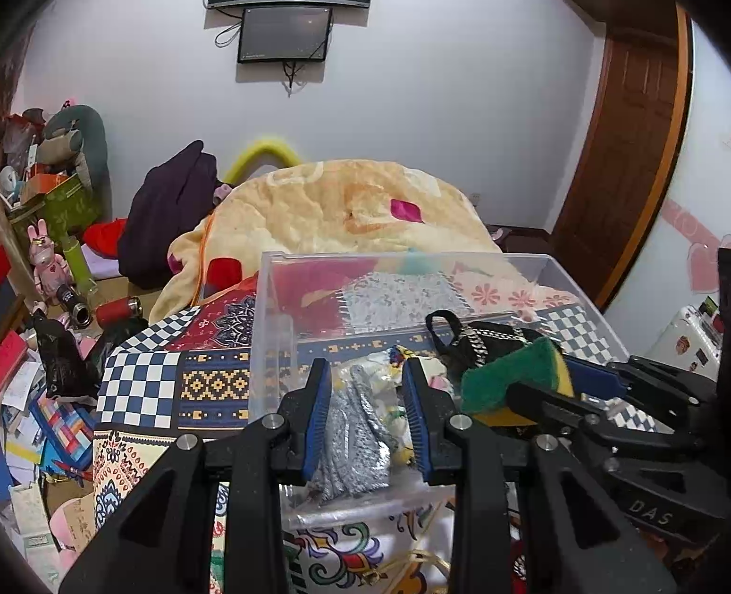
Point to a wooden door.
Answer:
(626, 154)

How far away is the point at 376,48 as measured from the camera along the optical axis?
39.55 inches

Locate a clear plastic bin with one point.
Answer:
(273, 319)

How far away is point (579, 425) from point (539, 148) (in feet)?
7.03

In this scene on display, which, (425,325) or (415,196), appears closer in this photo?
(425,325)

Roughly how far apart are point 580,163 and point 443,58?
1.34 metres

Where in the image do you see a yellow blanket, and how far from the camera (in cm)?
(348, 210), 65.4 cm

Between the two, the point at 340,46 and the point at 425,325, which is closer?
the point at 425,325

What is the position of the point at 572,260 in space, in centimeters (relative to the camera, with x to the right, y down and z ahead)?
(159.6, -27.6, 181.1)

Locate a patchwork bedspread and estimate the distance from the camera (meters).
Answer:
(146,380), 0.177 meters

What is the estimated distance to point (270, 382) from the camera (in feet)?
0.44

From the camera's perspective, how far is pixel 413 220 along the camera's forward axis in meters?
0.68

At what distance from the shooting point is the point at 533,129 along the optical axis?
144.3 cm

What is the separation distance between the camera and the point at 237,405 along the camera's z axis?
182mm

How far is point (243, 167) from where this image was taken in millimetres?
1239

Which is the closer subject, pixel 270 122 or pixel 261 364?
pixel 261 364

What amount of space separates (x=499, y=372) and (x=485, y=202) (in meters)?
1.92

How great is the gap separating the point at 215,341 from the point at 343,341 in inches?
5.74

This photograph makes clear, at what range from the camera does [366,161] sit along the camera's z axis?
2.389 feet

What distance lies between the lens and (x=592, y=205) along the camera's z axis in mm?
1541

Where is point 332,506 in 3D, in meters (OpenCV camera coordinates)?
(-0.015, 0.097, 0.108)
